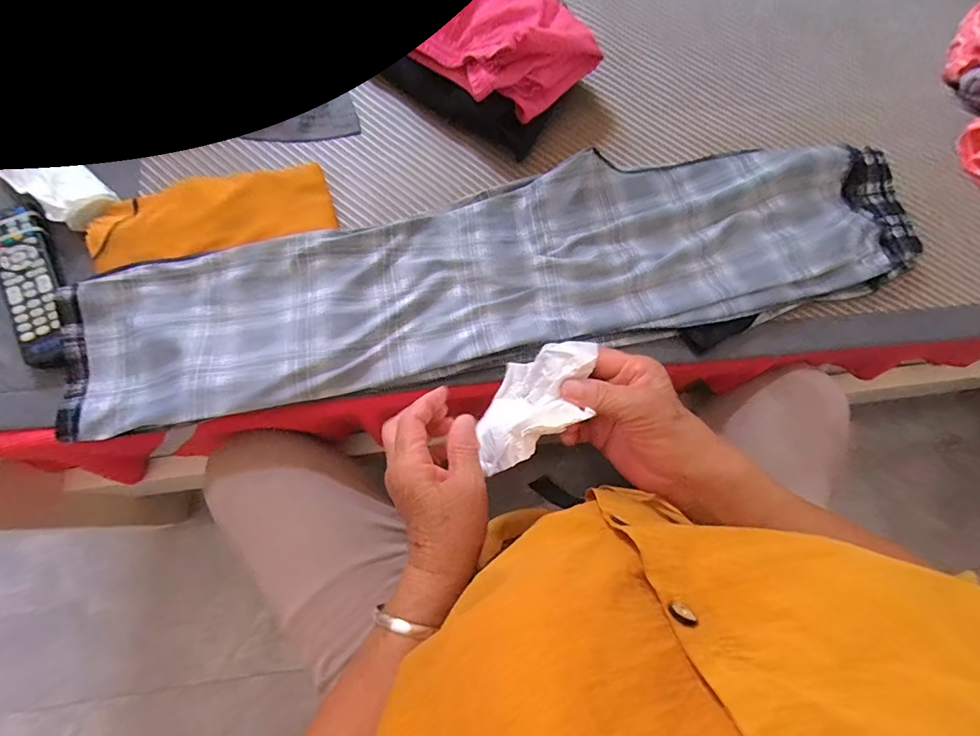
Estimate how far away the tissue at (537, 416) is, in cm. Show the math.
Edge pixels: (476, 437), (597, 357)
Real size ≈ 11.5 cm
Apparent size = sqrt((597 - 476)^2 + (437 - 357)^2) = 145 px
Focal length ≈ 460 px
Distance = focal length * real size / apparent size = 460 * 11.5 / 145 = 36.5 cm
